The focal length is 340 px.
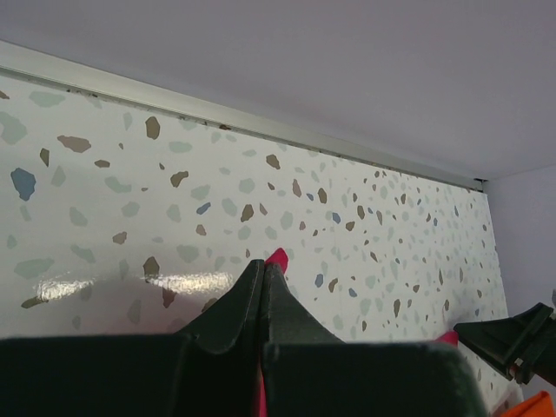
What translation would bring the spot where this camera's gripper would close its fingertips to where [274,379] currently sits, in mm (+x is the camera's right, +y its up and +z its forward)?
(7, 9, -116)

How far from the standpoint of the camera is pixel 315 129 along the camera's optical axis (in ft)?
1.398

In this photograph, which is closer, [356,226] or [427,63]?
[427,63]

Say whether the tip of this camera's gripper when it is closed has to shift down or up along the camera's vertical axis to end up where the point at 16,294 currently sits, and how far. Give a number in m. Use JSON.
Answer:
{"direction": "down", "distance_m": 0.027}

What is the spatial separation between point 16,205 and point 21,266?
1.56 inches

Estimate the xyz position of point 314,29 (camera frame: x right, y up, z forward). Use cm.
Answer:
(2.2, 13.1, 24.3)

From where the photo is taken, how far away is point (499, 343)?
475 mm

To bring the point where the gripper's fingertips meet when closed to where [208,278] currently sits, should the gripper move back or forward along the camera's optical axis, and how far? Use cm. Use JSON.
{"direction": "forward", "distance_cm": 14.4}

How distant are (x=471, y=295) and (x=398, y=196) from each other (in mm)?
253

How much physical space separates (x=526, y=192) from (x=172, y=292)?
2.538 feet

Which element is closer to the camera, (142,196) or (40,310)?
(40,310)

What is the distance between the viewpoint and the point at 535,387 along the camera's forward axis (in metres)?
0.679

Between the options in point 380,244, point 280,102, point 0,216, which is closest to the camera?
point 0,216

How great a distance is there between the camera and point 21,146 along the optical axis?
0.225 m

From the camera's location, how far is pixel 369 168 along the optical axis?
47.5cm

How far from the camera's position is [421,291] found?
0.500m

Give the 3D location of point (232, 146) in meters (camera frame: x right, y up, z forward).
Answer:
(-0.051, 0.064, 0.334)

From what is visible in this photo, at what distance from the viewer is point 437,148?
53.0 cm

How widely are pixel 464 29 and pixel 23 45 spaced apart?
0.323 metres

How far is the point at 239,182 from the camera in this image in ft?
1.085

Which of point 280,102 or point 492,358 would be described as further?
point 492,358

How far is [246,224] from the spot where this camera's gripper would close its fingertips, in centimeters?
18.1

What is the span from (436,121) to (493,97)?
0.228ft

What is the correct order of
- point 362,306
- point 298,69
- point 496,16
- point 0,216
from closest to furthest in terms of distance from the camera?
1. point 0,216
2. point 496,16
3. point 298,69
4. point 362,306

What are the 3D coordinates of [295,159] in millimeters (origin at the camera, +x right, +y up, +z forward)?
(14, 59, 385)

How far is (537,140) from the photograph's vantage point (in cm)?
52.0

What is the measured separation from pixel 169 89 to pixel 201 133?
1.83 inches
